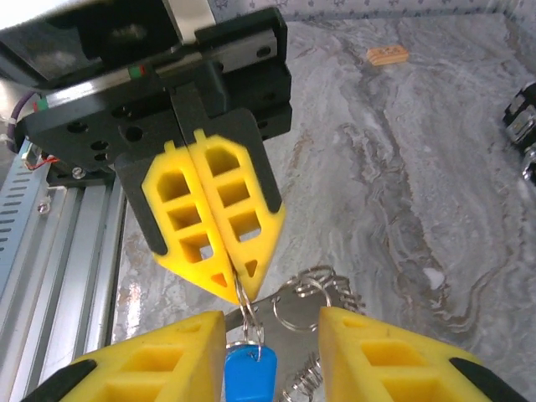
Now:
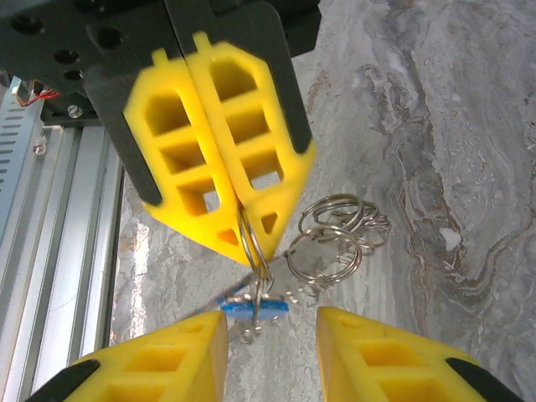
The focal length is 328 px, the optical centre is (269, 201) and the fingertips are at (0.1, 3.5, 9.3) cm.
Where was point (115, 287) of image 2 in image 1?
[113, 339]
